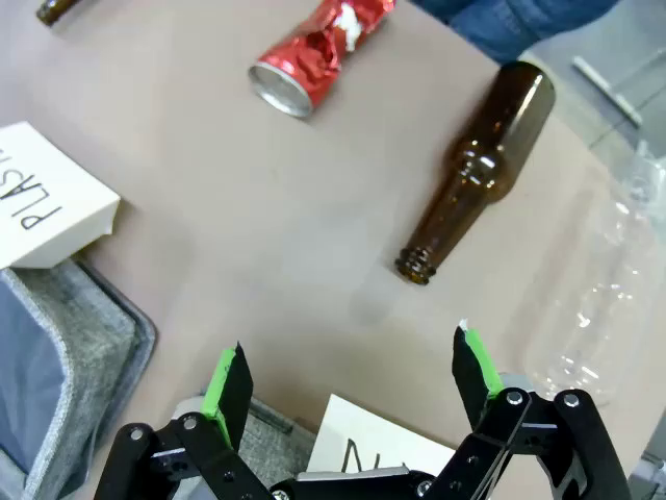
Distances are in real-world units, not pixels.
dist the spot at pixel column 256, row 214 to the spot at pixel column 377, row 323	11.2 centimeters
dist the spot at pixel column 546, row 381 to the spot at pixel column 336, row 129	26.2 centimeters
dist the spot at pixel column 173, row 131 to the spot at pixel column 369, row 29	17.6 centimeters
the spot at pixel column 247, row 157 observed depth	25.8 centimeters
measured depth of the spot at pixel column 173, row 131	25.3 centimeters
measured depth of the spot at pixel column 369, row 29	27.0 centimeters
